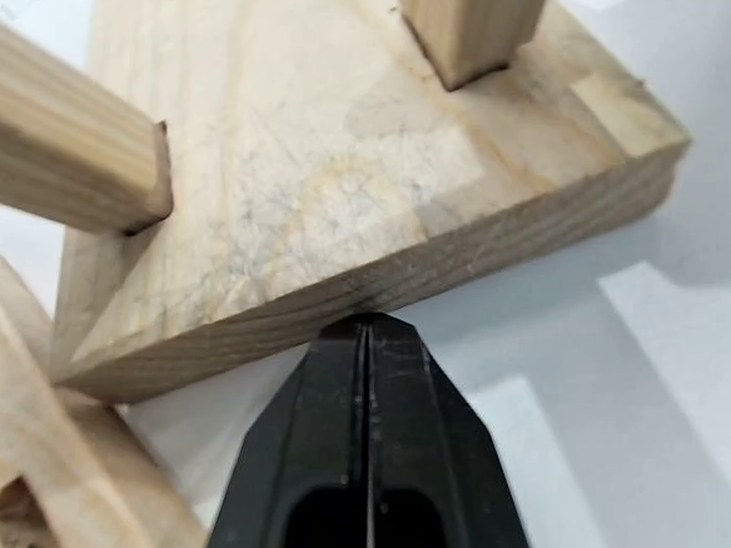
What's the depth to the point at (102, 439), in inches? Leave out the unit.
3.7
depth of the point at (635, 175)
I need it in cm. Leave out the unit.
7.5
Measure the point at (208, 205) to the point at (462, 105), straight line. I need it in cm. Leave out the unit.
6.3
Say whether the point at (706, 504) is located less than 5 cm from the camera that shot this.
no
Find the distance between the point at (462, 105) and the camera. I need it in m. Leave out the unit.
0.085
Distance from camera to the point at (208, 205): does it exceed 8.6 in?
no
